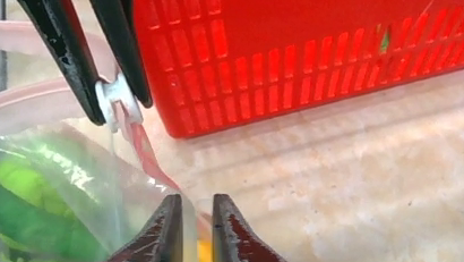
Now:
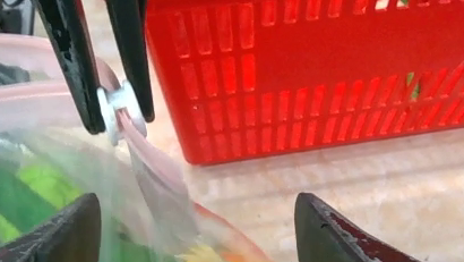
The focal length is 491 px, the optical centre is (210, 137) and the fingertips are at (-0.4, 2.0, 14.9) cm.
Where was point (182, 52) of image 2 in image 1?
[152, 24]
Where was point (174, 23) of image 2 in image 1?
out of view
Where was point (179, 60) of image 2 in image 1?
[150, 32]
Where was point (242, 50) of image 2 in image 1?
[211, 16]
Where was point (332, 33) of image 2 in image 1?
out of view
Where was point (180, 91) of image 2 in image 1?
[155, 64]
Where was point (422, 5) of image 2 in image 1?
out of view
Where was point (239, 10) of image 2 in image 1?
out of view
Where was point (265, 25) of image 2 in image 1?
out of view
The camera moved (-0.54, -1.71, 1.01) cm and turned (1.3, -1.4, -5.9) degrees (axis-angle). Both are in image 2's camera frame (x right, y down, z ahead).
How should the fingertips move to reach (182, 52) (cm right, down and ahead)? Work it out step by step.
In image 1: (152, 24)
Lens distortion: small
With the camera's turn undone = (152, 24) rotated by (-1.3, 1.4, 5.9) degrees = (176, 31)
Parallax in y = 31 - 52 = -21 px
Pixels from centre = 31 - 137 = -106 px
Depth = (focal length * move down - pixels from centre * move ahead) / parallax = (491 * (-1.71) - (-106) * 1.01) / (-21) = (-839.61 - (-107.06)) / (-21) = -732.55 / (-21) = 34.9 cm
Right of the camera = (x - centre x) * depth / focal length = (182 - 210) * 34.9 / 491 = -2.0 cm
Down from the camera = (y - centre y) * depth / focal length = (52 - 137) * 34.9 / 491 = -6.0 cm
Offset = (right, down, depth) - fingertips = (-2.0, -6.0, 34.9) - (-0.4, 2.0, 14.9) = (-1.6, -8.0, 20.0) cm
Between the fingers? no
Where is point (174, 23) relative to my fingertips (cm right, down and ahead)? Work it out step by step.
In image 1: out of view, so can't triangulate
Depth by eye: about 31.7 cm
Right of the camera = (x - centre x) * depth / focal length = (174 - 210) * 31.7 / 491 = -2.3 cm
Down from the camera = (y - centre y) * depth / focal length = (23 - 137) * 31.7 / 491 = -7.4 cm
Offset = (right, down, depth) - fingertips = (-2.3, -7.4, 31.7) - (-0.4, 2.0, 14.9) = (-1.9, -9.4, 16.8) cm
Between the fingers? no
